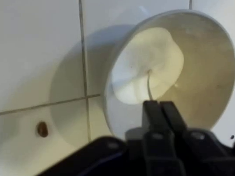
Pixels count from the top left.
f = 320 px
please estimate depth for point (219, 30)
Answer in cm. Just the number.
28.2

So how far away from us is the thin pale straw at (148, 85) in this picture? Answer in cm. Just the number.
32.6

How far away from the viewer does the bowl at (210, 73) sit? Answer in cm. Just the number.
31.5

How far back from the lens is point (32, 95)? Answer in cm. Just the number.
27.8

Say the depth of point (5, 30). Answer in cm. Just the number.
25.2

